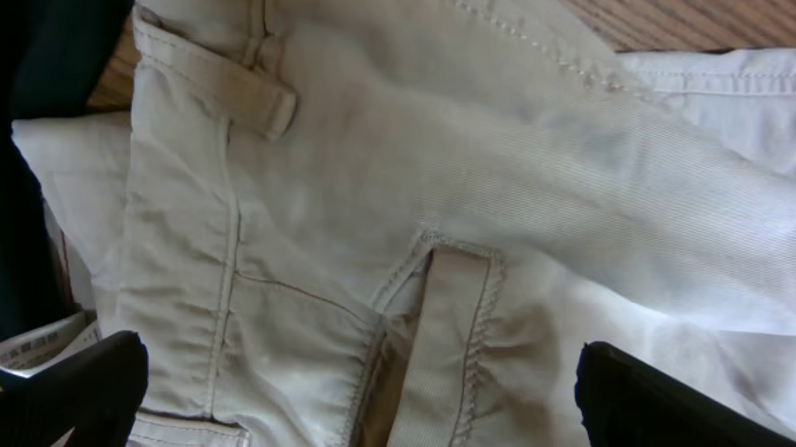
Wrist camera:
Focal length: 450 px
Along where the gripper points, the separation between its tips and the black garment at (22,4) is 3 inches.
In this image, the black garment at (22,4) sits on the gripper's left.
